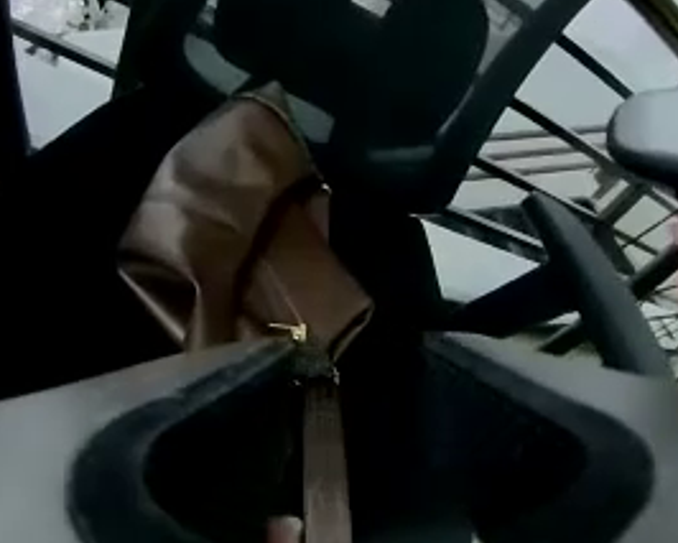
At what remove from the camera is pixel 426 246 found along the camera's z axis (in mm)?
526

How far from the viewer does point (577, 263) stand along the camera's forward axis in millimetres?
315

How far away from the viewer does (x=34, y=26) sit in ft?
2.113

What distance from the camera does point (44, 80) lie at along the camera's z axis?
73.7 centimetres

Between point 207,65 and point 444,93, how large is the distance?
0.966 ft

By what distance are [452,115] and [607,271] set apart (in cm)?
25.5

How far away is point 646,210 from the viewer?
3.402 ft

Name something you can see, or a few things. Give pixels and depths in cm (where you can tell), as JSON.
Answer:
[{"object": "small gold-coloured buckle", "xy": [302, 330], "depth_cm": 30.1}, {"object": "strap", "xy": [309, 490]}]

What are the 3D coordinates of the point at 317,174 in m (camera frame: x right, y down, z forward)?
(-0.024, -0.105, 0.414)

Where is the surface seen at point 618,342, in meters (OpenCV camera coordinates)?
(0.204, 0.065, 0.260)

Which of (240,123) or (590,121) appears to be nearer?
(240,123)

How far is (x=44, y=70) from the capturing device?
733mm

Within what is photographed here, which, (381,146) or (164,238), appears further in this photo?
(381,146)

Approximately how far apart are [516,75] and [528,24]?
0.067 meters

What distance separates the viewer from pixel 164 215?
11.05 inches

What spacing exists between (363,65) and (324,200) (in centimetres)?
16.9

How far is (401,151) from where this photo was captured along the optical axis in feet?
1.545

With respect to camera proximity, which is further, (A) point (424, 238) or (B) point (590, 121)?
(B) point (590, 121)
